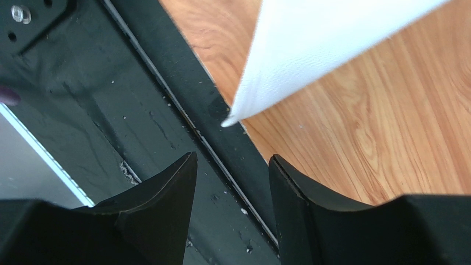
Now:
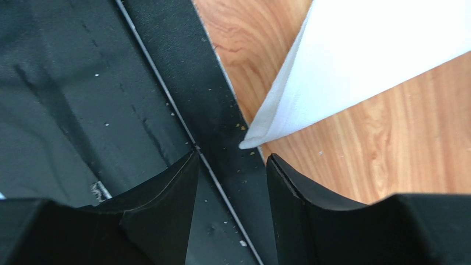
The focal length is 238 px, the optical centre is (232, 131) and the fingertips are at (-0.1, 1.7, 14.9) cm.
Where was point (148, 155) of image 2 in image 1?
[157, 139]
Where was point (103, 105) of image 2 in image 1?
[120, 103]
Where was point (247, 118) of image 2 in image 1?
[228, 100]
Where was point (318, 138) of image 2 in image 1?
[295, 112]
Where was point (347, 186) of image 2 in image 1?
[335, 156]
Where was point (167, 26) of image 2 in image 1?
[160, 37]
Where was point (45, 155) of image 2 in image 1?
[88, 143]
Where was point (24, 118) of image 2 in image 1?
[72, 118]
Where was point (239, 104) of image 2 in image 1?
[220, 90]
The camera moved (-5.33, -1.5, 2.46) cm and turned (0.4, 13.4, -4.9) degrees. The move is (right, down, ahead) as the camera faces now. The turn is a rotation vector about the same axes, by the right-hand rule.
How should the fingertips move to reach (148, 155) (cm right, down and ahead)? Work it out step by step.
Same point in image 1: (157, 139)
Lens distortion: small
With the camera's turn undone = (157, 139) rotated by (-0.4, -13.4, 4.9) degrees = (89, 132)
Disparity in x = 89 - 148 = -59 px
Pixels from centre = 89 - 232 = -143 px
Depth = (focal length * move right - pixels from centre * move ahead) / disparity = (238 * (-5.33) - (-143) * 2.46) / (-59) = (-1268.54 - (-351.78)) / (-59) = -916.76 / (-59) = 15.5 cm
Right of the camera = (x - centre x) * depth / focal length = (148 - 232) * 15.5 / 238 = -5.5 cm
Down from the camera = (y - centre y) * depth / focal length = (155 - 131) * 15.5 / 238 = 1.6 cm
From the fingertips = (right, down, depth) - fingertips = (-5.5, 1.6, 15.5) - (-0.1, 1.7, 14.9) = (-5.4, -0.1, 0.6) cm
Between the fingers? no
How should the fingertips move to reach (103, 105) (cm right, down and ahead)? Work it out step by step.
Same point in image 1: (120, 103)
Lens distortion: small
With the camera's turn undone = (120, 103) rotated by (-0.4, -13.4, 4.9) degrees = (46, 87)
Disparity in x = 46 - 103 = -57 px
Pixels from centre = 46 - 232 = -186 px
Depth = (focal length * move right - pixels from centre * move ahead) / disparity = (238 * (-5.33) - (-186) * 2.46) / (-57) = (-1268.54 - (-457.56)) / (-57) = -810.98 / (-57) = 14.2 cm
Right of the camera = (x - centre x) * depth / focal length = (103 - 232) * 14.2 / 238 = -7.7 cm
Down from the camera = (y - centre y) * depth / focal length = (105 - 131) * 14.2 / 238 = -1.6 cm
From the fingertips = (right, down, depth) - fingertips = (-7.7, -1.6, 14.2) - (-0.1, 1.7, 14.9) = (-7.6, -3.3, -0.7) cm
Between the fingers? no
